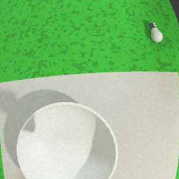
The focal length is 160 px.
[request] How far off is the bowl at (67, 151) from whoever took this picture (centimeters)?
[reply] 25.3 centimeters
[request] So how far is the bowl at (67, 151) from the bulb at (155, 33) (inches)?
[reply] 9.7 inches
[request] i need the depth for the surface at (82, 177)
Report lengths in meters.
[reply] 0.238 meters
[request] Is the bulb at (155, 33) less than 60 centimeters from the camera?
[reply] yes
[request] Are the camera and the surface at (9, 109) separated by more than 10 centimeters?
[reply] yes
